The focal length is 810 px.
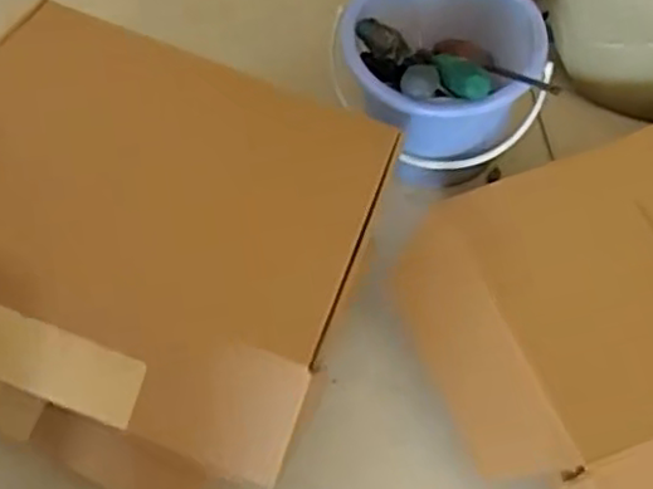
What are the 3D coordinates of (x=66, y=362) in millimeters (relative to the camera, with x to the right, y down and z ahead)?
(-177, 77, 568)

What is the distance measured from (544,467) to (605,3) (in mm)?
461

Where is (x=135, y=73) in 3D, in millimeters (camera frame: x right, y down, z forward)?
(-170, -153, 708)

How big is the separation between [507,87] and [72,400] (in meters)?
0.44

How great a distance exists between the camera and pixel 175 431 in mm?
572

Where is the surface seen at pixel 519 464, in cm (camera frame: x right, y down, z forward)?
(14.9, 16.7, 66.7)

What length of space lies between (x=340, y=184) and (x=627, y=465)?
0.31 metres

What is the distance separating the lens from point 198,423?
57.1 centimetres

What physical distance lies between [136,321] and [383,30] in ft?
1.17

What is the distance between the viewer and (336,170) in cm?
69.0

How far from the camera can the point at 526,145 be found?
869 mm

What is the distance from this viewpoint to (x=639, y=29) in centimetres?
82.6

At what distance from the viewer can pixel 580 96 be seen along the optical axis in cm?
90.3

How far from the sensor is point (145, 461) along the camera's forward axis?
654 millimetres

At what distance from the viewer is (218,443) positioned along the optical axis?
22.32 inches

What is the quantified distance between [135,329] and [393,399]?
0.25 metres

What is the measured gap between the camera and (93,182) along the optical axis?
667 millimetres
